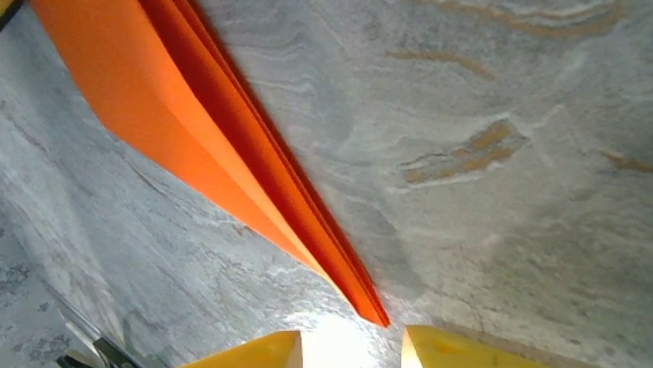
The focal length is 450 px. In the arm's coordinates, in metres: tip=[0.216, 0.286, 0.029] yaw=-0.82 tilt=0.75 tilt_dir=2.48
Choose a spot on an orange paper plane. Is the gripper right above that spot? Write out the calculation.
Orange paper plane: at (155, 76)
Spot straight below the gripper: (396, 309)
Error right in the image ≈ -0.081 m
Error up in the image ≈ 0.039 m
Image right, in the arm's axes = (cos(yaw), sin(yaw)) = (cos(-0.82), sin(-0.82)) = (0.682, -0.731)
Image up, in the arm's axes = (-sin(yaw), cos(yaw)) = (0.731, 0.682)
Move = error right * image right + error up * image up = -0.081 * (0.682, -0.731) + 0.039 * (0.731, 0.682) = (-0.027, 0.086) m
Target = tip + move = (0.216, 0.286) + (-0.027, 0.086) = (0.189, 0.372) m
Length of the move = sqrt((-0.027)^2 + 0.086^2) = 0.090 m
Lined up (within 0.02 m)? 0.090 >= 0.02, so no
